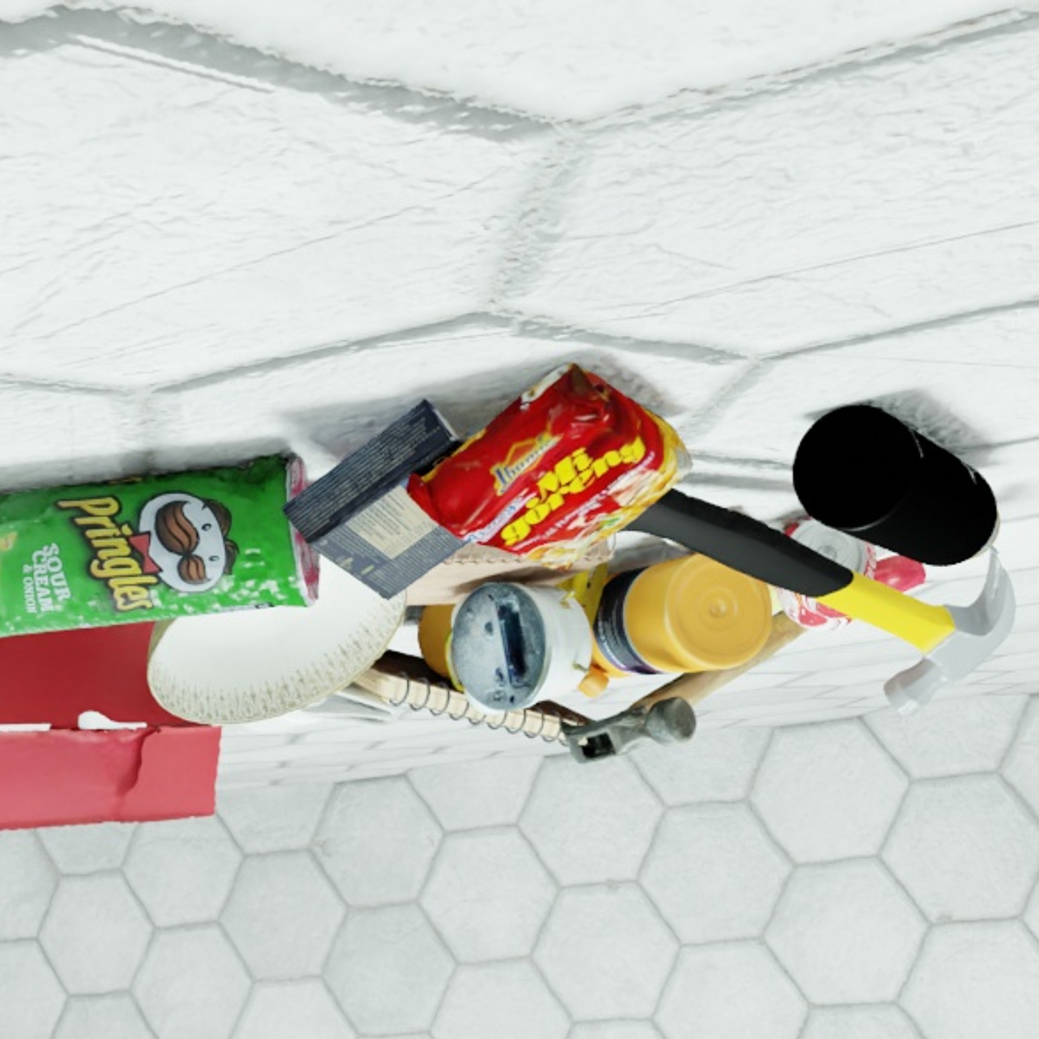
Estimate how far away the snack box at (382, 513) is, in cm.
76.7
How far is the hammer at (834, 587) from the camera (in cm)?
96.7
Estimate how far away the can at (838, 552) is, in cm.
106.2
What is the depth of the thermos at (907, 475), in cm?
87.5
